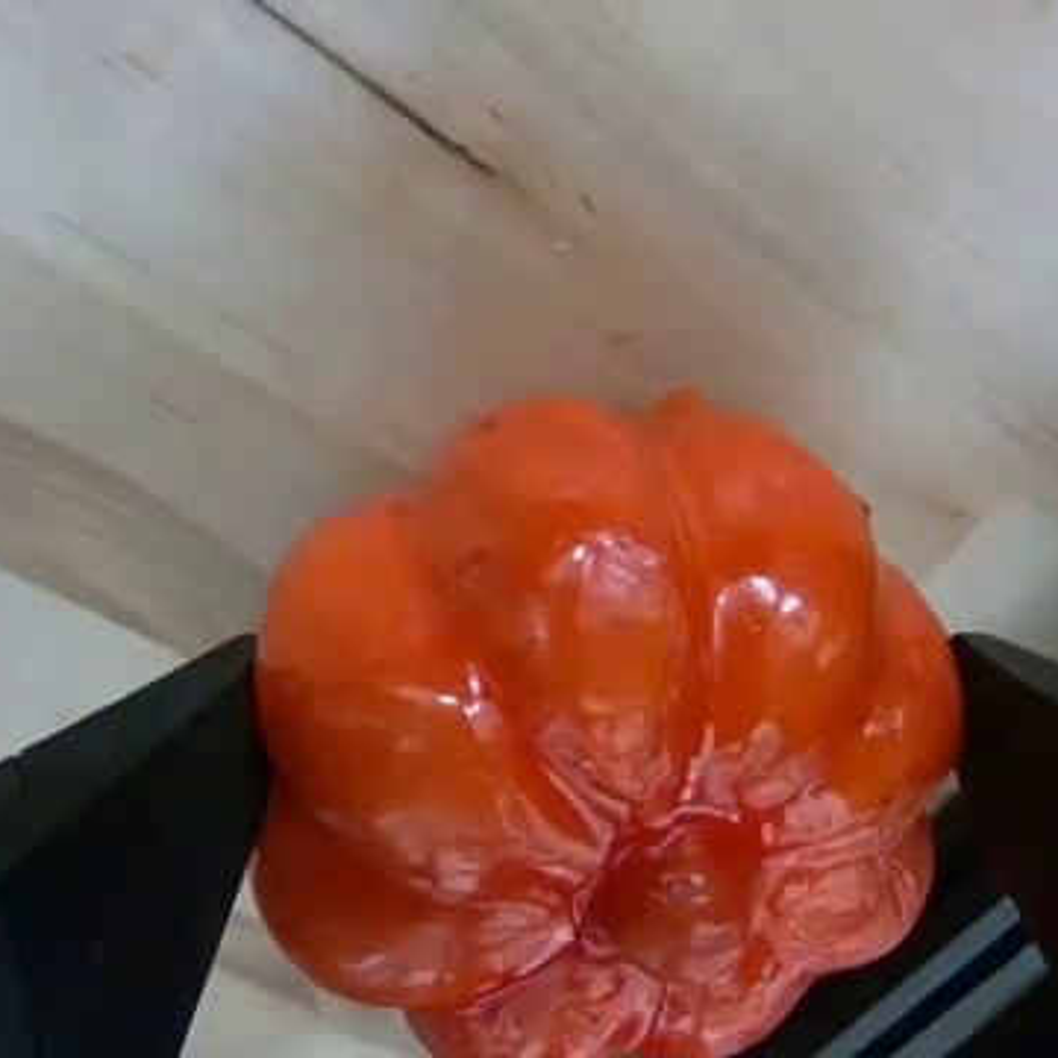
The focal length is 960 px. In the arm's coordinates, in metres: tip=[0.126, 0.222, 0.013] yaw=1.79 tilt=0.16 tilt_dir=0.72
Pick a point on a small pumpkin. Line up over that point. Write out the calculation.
Small pumpkin: at (601, 718)
Where the gripper would land: (639, 686)
Offset right in the picture ~ -0.008 m
Offset up in the picture ~ 0.016 m (measured in the arm's xy plane; from this camera angle, the point appears below the landing spot)
Picture right, in the arm's axes = (cos(yaw), sin(yaw)) = (cos(1.79), sin(1.79)) = (-0.217, 0.976)
Picture up, in the arm's axes = (-sin(yaw), cos(yaw)) = (-0.976, -0.217)
Move = offset right * picture right + offset up * picture up = -0.008 * (-0.217, 0.976) + 0.016 * (-0.976, -0.217) = (-0.014, -0.011) m
New position = tip + move = (0.126, 0.222) + (-0.014, -0.011) = (0.112, 0.211) m
Length of the move = sqrt((-0.014)**2 + (-0.011)**2) = 0.018 m
Lined up to begin with (within 0.02 m)? 0.018 < 0.02, so yes
